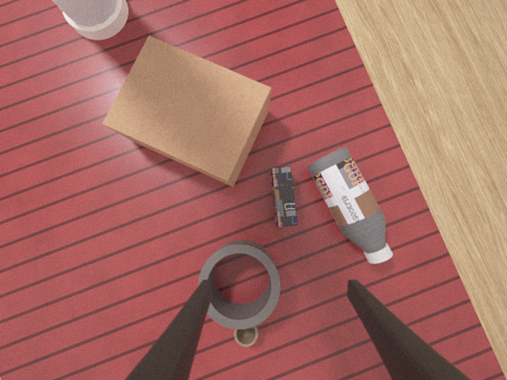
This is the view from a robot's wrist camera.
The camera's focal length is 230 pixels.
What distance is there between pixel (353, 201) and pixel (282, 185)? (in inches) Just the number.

3.4

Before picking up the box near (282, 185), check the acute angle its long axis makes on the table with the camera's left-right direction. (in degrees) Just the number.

84

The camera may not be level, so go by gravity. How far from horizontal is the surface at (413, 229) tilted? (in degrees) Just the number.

0

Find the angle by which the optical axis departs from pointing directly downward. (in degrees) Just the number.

5

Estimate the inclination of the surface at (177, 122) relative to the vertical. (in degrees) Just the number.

90

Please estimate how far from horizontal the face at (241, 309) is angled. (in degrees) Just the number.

90

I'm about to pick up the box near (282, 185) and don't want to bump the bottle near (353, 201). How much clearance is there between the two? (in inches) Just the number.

0.9

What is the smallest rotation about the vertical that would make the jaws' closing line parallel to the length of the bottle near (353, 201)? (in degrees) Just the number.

64

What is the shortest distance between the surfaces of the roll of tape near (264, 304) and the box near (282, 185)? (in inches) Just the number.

1.4

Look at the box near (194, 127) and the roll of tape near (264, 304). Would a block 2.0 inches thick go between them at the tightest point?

yes

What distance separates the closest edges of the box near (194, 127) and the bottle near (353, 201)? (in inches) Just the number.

3.2

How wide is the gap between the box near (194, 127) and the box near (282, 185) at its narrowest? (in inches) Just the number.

1.5

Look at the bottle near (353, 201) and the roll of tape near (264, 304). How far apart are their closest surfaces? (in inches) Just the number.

3.8

